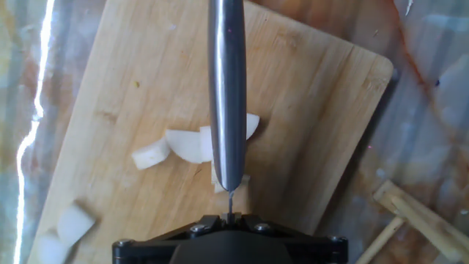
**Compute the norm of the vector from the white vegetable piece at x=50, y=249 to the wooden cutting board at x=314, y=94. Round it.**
approx 11 in

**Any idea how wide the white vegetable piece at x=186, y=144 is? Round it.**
About 1 in.

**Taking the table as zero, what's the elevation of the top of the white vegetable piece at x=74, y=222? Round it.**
Its top is 1 in up.

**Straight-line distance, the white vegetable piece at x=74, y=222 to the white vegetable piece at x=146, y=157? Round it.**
approx 4 in

